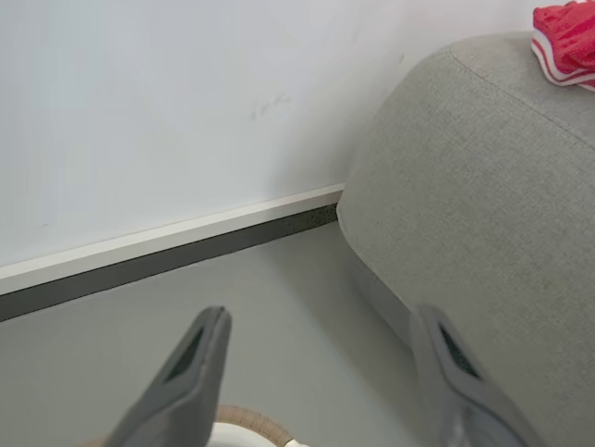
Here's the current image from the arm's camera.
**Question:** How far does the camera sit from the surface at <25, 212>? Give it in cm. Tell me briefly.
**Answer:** Roughly 42.8 centimeters.

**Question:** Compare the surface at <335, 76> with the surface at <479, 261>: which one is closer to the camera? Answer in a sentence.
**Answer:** Pretty sure it's the surface at <479, 261>.

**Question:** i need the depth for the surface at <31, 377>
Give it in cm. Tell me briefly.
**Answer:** About 42.8 centimeters.

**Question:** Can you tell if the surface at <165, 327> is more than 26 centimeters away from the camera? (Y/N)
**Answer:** Y

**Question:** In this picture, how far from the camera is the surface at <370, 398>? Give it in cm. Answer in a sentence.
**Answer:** The depth is 49.9 centimeters.

